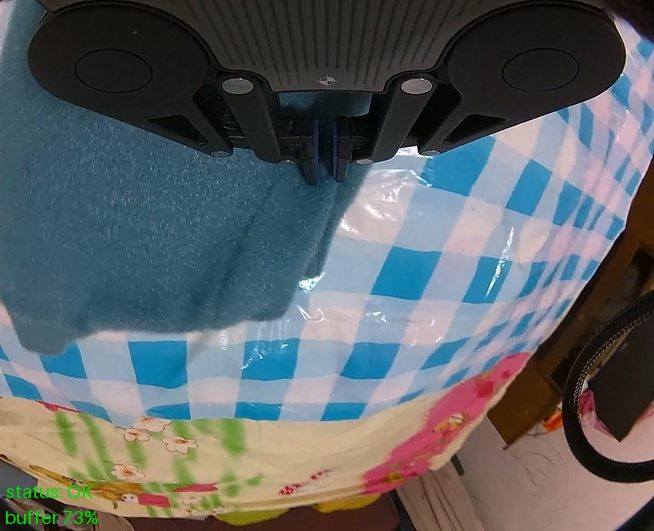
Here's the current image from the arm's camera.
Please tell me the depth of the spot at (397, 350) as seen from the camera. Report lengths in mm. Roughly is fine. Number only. 307
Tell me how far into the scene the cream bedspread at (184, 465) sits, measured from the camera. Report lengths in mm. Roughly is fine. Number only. 320
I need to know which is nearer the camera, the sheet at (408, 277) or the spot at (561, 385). sheet at (408, 277)
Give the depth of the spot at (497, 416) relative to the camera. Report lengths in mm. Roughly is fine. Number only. 1002
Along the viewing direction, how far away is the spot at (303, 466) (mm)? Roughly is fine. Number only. 445
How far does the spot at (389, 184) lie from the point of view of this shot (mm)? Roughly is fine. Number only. 212
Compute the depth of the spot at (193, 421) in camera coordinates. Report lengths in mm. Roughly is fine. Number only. 300
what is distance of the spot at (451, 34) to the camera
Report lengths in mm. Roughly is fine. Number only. 42
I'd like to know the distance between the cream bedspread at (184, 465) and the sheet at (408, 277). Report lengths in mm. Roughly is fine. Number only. 404
